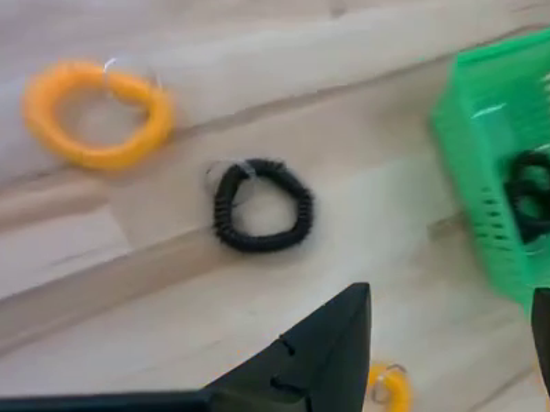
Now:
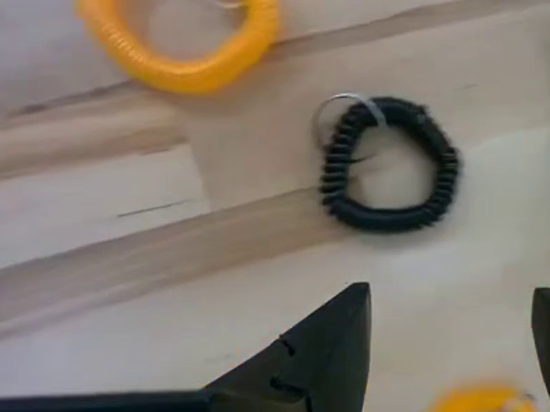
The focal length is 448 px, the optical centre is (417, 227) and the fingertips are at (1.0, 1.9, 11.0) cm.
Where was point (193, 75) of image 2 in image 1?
[112, 156]
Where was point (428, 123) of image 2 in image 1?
[285, 172]
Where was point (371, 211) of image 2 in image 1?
[254, 238]
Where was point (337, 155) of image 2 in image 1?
[222, 198]
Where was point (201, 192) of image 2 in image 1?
[121, 238]
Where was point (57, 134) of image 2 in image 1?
[4, 207]
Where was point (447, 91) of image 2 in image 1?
[297, 151]
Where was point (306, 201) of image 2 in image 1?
[204, 236]
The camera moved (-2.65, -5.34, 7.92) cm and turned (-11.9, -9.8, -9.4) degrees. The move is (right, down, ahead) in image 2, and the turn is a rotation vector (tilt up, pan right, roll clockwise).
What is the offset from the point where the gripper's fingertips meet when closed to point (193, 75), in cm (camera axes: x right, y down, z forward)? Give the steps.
Same point in image 1: (112, 156)
Lens distortion: small
Corrected for the turn = (112, 156) rotated by (11.9, 9.8, 9.4) degrees = (220, 25)
Parallax in y = 25 - 75 = -50 px
Pixels from centre = 25 - 227 = -202 px
Depth = (focal length * move down - pixels from centre * move ahead) / parallax = (448 * (-5.34) - (-202) * 7.92) / (-50) = (-2392.32 - (-1599.84)) / (-50) = -792.48 / (-50) = 15.8 cm
Right of the camera = (x - centre x) * depth / focal length = (193 - 417) * 15.8 / 448 = -7.9 cm
Down from the camera = (y - centre y) * depth / focal length = (75 - 227) * 15.8 / 448 = -5.4 cm
Offset = (right, down, depth) - fingertips = (-7.9, -5.4, 15.8) - (1.0, 1.9, 11.0) = (-8.9, -7.3, 4.8) cm
Between the fingers? no
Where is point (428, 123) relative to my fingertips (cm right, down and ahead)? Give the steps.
Same point in image 1: (285, 172)
Lens distortion: small
Corrected for the turn = (285, 172) rotated by (11.9, 9.8, 9.4) degrees = (379, 62)
Parallax in y = 62 - 123 = -61 px
Pixels from centre = 62 - 227 = -165 px
Depth = (focal length * move down - pixels from centre * move ahead) / parallax = (448 * (-5.34) - (-165) * 7.92) / (-61) = (-2392.32 - (-1306.8)) / (-61) = -1085.52 / (-61) = 17.8 cm
Right of the camera = (x - centre x) * depth / focal length = (428 - 417) * 17.8 / 448 = 0.4 cm
Down from the camera = (y - centre y) * depth / focal length = (123 - 227) * 17.8 / 448 = -4.1 cm
Offset = (right, down, depth) - fingertips = (0.4, -4.1, 17.8) - (1.0, 1.9, 11.0) = (-0.6, -6.0, 6.8) cm
Between the fingers? no
